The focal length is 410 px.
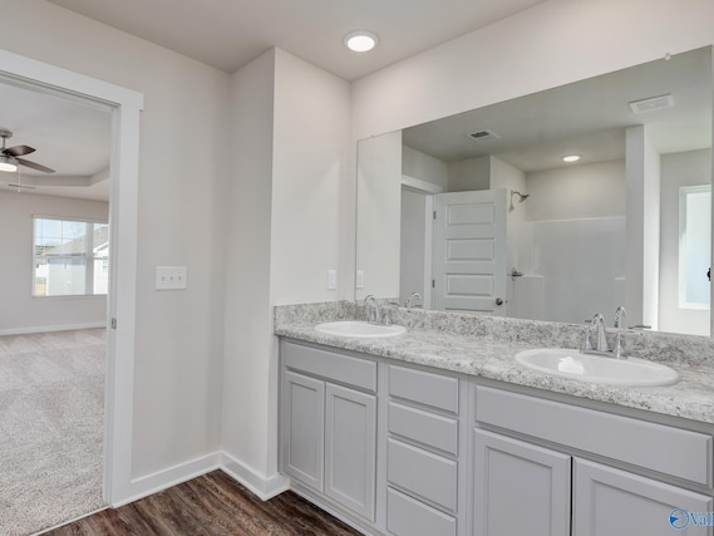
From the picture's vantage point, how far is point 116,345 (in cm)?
202

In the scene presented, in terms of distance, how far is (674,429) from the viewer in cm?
111

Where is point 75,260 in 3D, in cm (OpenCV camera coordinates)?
(-503, -13, 721)

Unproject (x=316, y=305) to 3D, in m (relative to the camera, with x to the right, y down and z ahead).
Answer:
(-0.24, 0.22, 2.41)

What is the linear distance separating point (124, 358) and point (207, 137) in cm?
130

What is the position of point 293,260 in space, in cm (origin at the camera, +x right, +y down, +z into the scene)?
(-36, -4, 228)

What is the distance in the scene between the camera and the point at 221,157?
8.04ft

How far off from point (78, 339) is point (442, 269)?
625 centimetres

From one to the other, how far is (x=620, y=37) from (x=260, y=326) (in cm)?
207

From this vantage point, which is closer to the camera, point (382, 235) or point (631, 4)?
point (631, 4)

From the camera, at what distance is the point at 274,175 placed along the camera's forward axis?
7.20 ft

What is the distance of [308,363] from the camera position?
207cm

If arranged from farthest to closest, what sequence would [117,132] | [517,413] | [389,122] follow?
[389,122], [117,132], [517,413]

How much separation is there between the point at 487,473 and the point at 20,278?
7.85 m

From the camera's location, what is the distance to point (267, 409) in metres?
2.19

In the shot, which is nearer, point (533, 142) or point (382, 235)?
point (533, 142)

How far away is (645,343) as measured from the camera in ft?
5.27

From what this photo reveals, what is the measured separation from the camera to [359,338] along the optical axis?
188cm

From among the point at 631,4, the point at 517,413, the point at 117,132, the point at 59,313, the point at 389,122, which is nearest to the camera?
the point at 517,413

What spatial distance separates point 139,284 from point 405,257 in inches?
57.6

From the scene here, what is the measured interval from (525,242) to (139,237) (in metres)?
1.93

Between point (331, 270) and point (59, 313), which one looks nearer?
point (331, 270)

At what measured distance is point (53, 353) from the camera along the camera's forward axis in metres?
5.23
